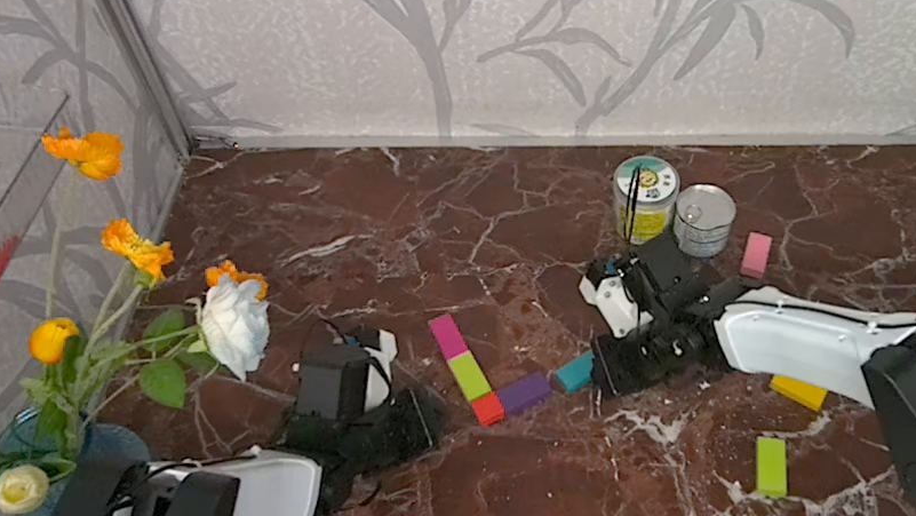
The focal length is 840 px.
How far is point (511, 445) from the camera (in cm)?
94.1
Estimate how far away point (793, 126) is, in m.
1.264
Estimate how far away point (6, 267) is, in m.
0.702
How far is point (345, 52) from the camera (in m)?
1.154
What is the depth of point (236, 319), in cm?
70.8
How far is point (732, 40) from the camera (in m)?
1.147
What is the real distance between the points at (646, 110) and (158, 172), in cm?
71.3
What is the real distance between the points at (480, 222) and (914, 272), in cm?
57.3
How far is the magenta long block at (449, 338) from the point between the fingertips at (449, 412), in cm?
9.8
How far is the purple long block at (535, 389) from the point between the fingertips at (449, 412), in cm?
10.3
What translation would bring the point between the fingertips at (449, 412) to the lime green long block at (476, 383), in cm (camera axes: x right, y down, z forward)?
2.7, -2.6, 3.0
